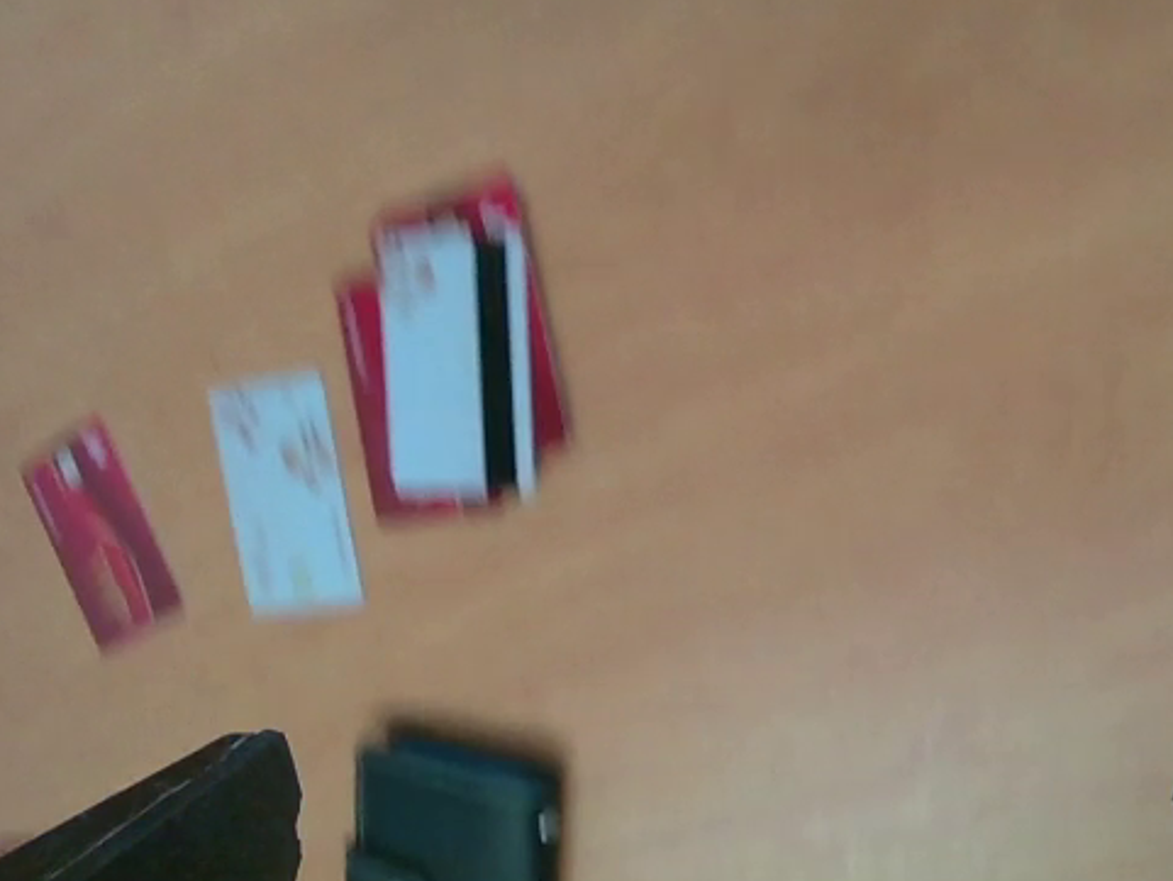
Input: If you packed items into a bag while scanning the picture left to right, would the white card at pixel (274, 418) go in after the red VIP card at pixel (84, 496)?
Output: yes
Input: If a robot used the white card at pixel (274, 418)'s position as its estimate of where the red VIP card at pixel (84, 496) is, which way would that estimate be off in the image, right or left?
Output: right
